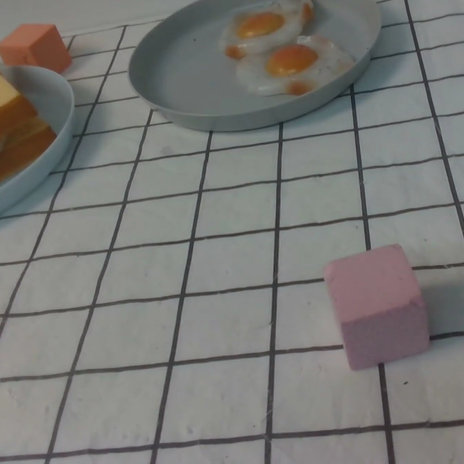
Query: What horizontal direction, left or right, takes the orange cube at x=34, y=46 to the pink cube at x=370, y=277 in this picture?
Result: right
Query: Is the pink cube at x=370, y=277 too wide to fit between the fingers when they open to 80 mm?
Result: No.
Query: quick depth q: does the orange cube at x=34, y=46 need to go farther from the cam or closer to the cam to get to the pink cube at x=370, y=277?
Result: closer
